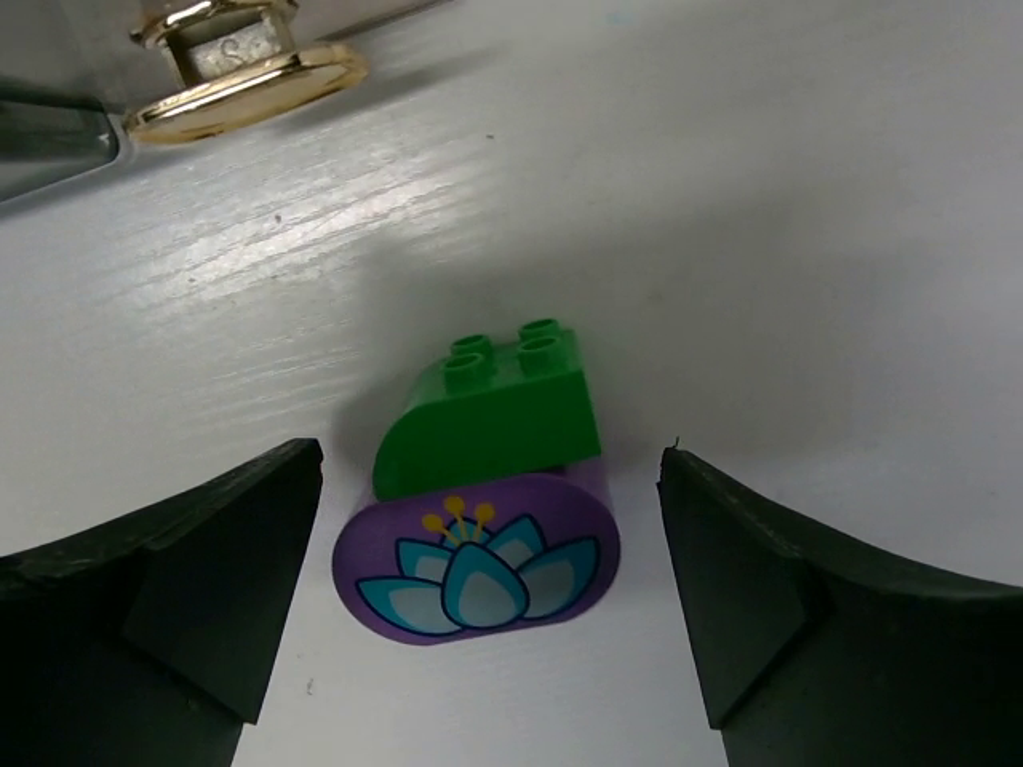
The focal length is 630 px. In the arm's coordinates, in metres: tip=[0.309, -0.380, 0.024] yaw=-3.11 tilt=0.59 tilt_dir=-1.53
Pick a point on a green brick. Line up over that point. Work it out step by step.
Green brick: at (496, 411)
Where the gripper would land: (485, 459)
Gap right in the picture ≈ 0.004 m
Gap up in the picture ≈ 0.019 m
Picture right, in the arm's axes = (cos(yaw), sin(yaw)) = (cos(-3.11), sin(-3.11)) = (-1.000, -0.032)
Picture up, in the arm's axes = (-sin(yaw), cos(yaw)) = (0.032, -1.000)
Move = gap right × picture right + gap up × picture up = 0.004 × (-1.000, -0.032) + 0.019 × (0.032, -1.000) = (-0.003, -0.019) m
Goal = tip + move = (0.309, -0.380) + (-0.003, -0.019) = (0.306, -0.399) m
Length of the move = √((-0.003)² + (-0.019)²) = 0.019 m
Already lined up (within 0.02 m)? 0.019 < 0.02, so yes
